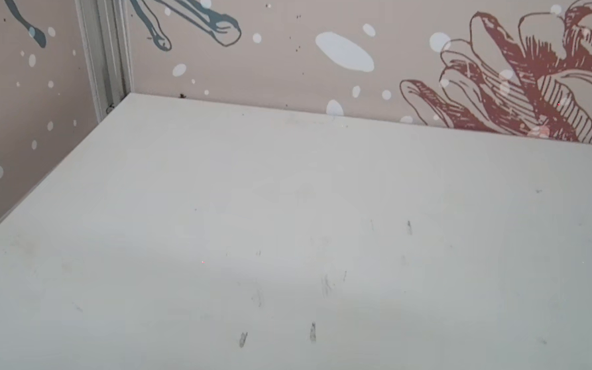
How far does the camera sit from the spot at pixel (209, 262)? 29.5 centimetres.
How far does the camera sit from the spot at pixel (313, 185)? 37.3 centimetres.
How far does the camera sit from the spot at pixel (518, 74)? 47.8 centimetres.
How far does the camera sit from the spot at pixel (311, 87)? 51.2 centimetres.
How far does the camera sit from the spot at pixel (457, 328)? 27.7 centimetres.
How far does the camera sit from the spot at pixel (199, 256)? 29.8 centimetres.
